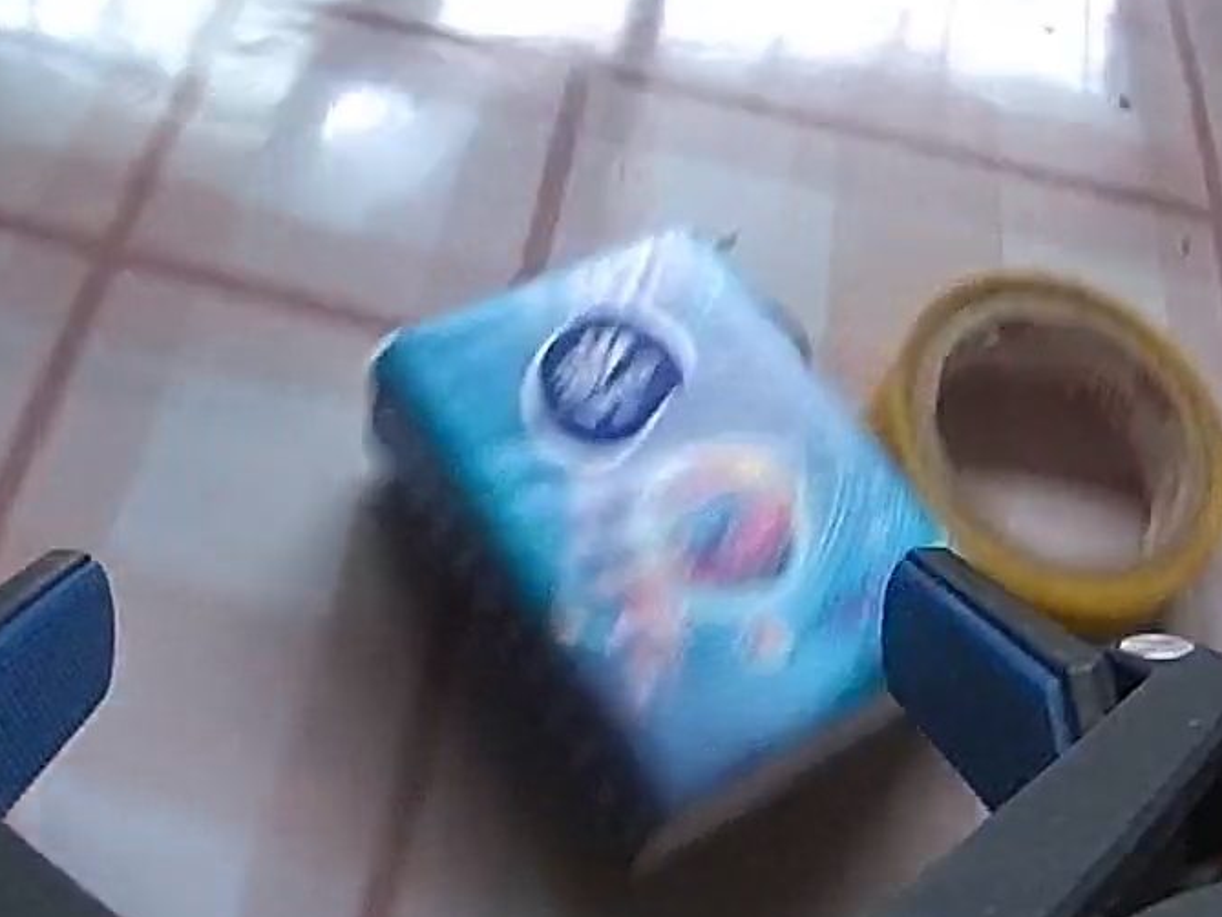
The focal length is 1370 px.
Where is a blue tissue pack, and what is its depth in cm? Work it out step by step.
Location: (645, 517)
Edge pixels: (517, 285), (834, 752)
Size in pixels = √((834 - 517)² + (752 - 285)²) = 564 px
Physical size ≈ 7.2 cm
Depth = focal length × physical size / size in pixels = 1370 × 7.2 / 564 = 17.5 cm
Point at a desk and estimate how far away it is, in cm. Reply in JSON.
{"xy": [181, 181], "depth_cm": 21.9}
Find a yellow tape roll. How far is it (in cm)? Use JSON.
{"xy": [1065, 453], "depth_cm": 20.1}
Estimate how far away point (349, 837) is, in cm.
15.9
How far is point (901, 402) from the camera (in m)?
0.189
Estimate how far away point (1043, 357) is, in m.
0.205
